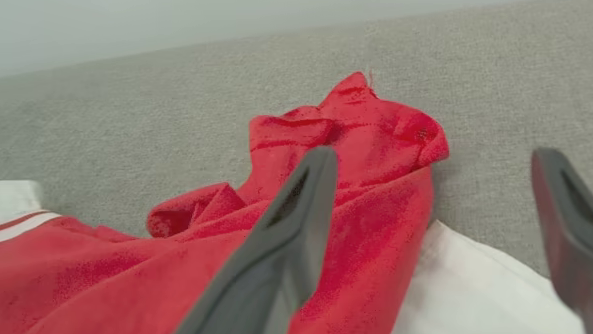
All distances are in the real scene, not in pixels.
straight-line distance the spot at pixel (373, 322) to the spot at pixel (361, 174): 7.6 cm
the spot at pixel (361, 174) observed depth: 25.1 cm
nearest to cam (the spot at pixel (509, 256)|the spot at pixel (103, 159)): the spot at pixel (509, 256)
